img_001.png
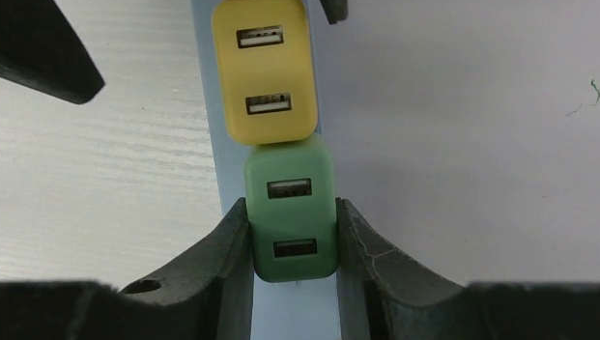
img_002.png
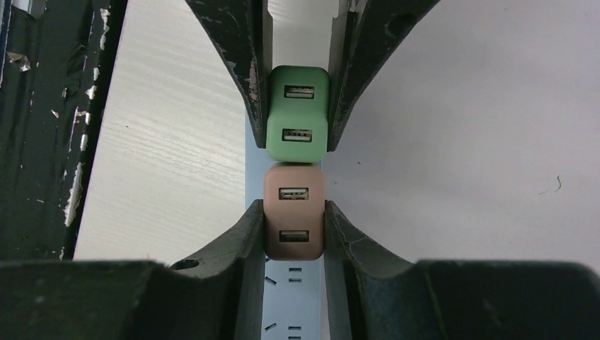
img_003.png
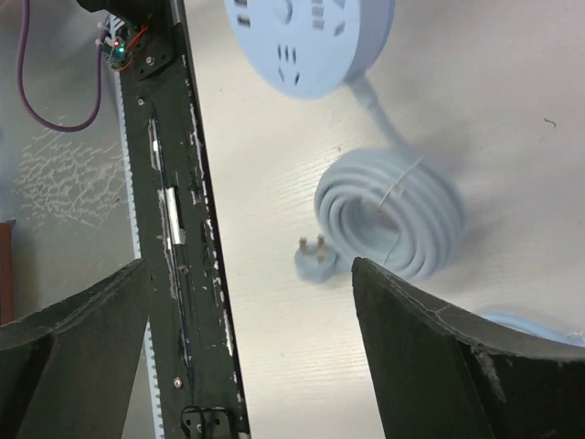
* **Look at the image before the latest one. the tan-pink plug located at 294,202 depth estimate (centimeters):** 13
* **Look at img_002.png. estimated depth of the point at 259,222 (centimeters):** 11
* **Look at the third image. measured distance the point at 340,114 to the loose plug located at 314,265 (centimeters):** 14
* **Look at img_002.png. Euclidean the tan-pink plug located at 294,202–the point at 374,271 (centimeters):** 6
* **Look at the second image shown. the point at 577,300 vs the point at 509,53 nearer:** point at 577,300
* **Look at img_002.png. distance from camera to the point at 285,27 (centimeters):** 19
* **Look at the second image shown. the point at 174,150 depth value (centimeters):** 20
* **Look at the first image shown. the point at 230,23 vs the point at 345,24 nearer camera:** point at 230,23
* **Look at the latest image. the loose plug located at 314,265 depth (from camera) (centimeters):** 37
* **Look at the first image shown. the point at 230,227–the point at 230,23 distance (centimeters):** 5
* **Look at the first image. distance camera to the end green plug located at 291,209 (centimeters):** 12
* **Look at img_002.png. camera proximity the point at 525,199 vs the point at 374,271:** point at 374,271
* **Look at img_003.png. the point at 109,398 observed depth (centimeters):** 10
